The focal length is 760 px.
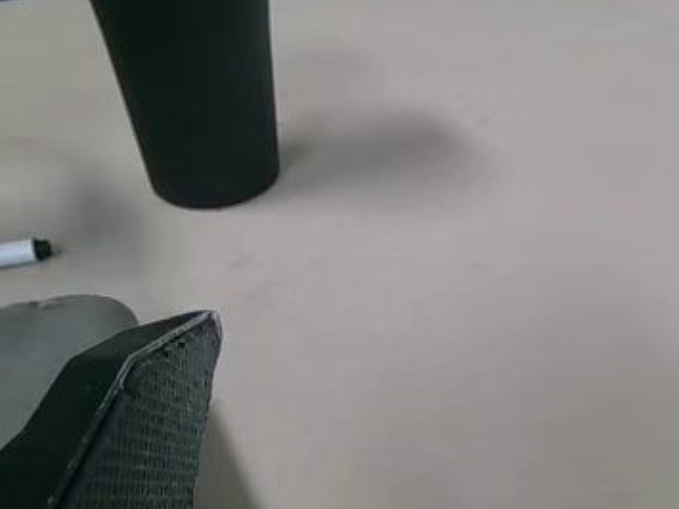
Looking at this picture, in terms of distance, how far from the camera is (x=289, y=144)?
39.8cm

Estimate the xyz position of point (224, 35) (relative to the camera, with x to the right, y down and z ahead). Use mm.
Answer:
(-44, -87, 309)

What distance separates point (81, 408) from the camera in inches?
2.79

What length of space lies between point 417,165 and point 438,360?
5.59 inches

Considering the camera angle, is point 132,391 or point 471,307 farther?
point 471,307

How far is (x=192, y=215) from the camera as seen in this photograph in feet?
1.134

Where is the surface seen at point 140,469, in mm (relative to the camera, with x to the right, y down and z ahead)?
(-19, 21, 75)

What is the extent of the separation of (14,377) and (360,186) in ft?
0.600

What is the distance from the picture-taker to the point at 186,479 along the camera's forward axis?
0.292 feet

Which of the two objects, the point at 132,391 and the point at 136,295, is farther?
the point at 136,295

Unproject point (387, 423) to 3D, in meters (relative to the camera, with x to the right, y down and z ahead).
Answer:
(0.015, 0.052, 0.229)

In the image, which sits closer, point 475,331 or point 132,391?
point 132,391

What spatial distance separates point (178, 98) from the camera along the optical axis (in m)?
0.318

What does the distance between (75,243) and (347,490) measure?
18.0 centimetres

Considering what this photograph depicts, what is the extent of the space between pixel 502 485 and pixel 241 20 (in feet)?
0.683

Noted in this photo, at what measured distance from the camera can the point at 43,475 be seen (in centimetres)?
6.4

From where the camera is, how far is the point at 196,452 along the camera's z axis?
9.3 cm

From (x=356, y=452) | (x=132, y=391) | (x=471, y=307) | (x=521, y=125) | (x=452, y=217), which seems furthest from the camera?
(x=521, y=125)

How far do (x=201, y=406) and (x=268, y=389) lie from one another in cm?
15.3

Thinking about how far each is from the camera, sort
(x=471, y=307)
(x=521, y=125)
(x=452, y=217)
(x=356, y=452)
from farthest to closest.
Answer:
1. (x=521, y=125)
2. (x=452, y=217)
3. (x=471, y=307)
4. (x=356, y=452)

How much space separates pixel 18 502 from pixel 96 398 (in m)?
0.013

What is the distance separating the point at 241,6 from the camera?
307 mm

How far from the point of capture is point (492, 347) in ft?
0.827
